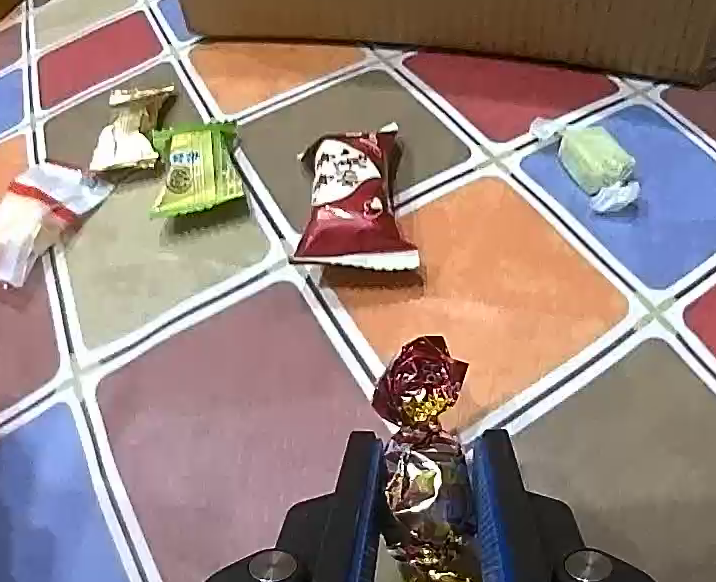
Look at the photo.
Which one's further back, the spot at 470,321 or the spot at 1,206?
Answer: The spot at 1,206
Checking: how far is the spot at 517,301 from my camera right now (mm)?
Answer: 165 mm
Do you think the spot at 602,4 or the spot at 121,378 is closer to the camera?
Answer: The spot at 121,378
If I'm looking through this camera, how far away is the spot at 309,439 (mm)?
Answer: 149 mm
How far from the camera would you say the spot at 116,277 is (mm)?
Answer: 188 mm
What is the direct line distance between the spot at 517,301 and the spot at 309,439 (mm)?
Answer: 67 mm
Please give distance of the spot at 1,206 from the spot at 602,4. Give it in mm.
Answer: 236 mm
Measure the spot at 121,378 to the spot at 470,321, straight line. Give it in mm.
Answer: 99 mm
